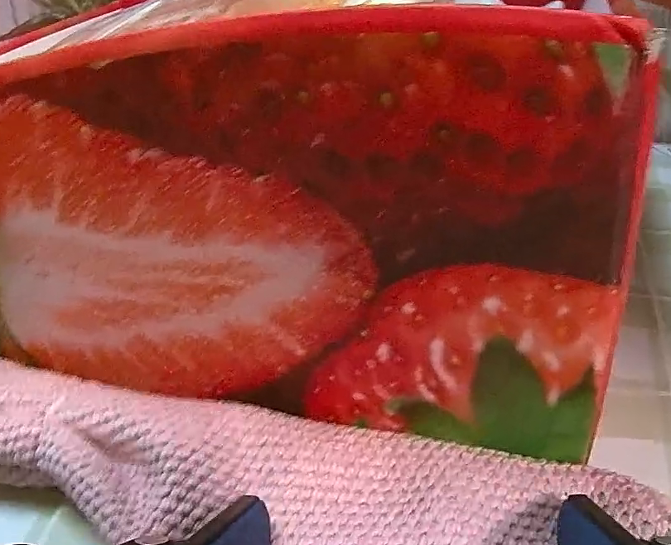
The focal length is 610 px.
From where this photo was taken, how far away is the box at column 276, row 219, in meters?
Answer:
roughly 0.155 m
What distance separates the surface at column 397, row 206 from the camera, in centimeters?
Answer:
roughly 14.1 cm
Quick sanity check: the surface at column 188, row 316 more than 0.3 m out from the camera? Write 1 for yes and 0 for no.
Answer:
0
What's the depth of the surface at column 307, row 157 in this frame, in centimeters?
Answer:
roughly 14.3 cm
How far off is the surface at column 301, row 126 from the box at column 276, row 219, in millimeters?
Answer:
roughly 27 mm
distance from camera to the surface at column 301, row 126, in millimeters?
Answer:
roughly 139 mm
